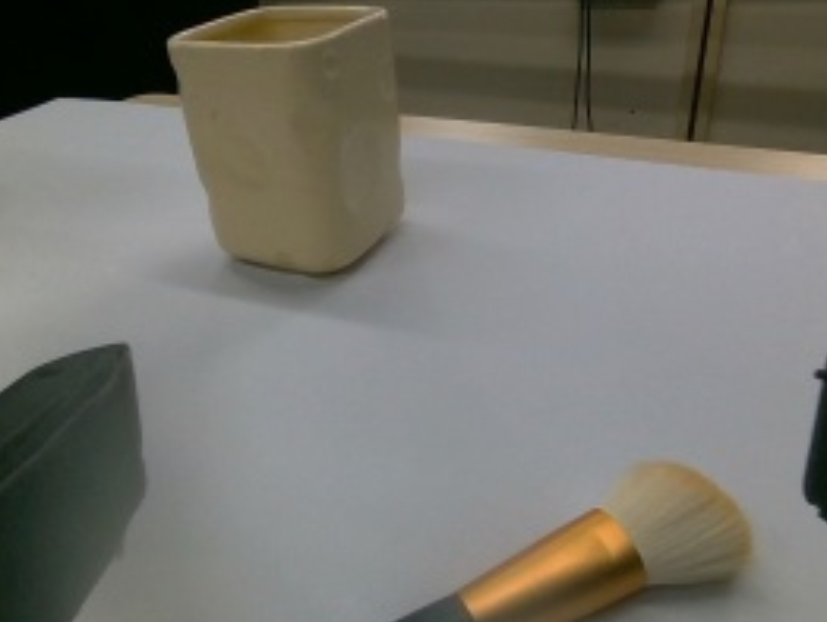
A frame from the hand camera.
1. Tell me if the cup is wider than 8 cm. Write 1 for yes and 0 for no.
1
2. What size is the cup along its longest edge? A rough figure will do.
14 cm
3. Order the cup and the makeup brush at <664, 535> by distance to the camera: which is closest?
the makeup brush
